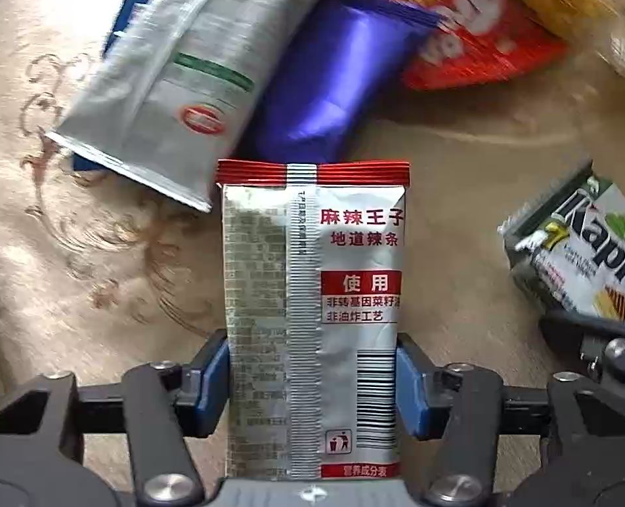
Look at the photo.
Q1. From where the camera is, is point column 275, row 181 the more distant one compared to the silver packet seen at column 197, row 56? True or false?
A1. false

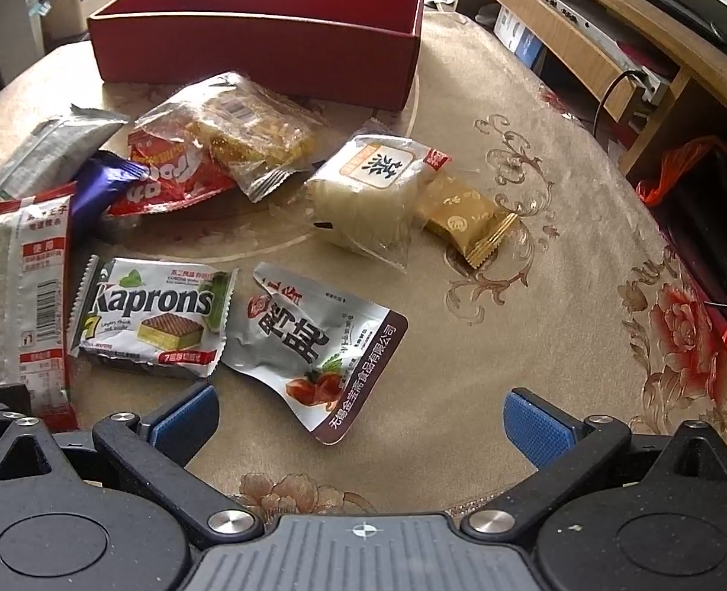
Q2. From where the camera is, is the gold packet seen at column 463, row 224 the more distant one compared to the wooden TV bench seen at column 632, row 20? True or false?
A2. false

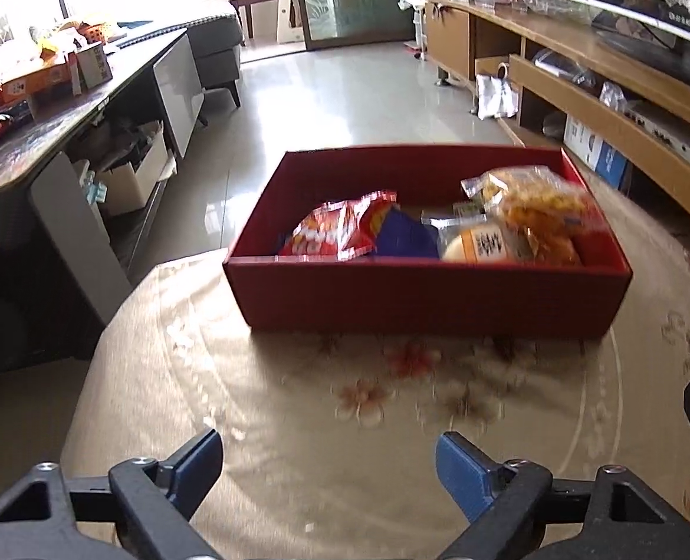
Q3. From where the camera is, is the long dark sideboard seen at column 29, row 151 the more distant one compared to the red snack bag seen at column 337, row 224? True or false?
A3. true

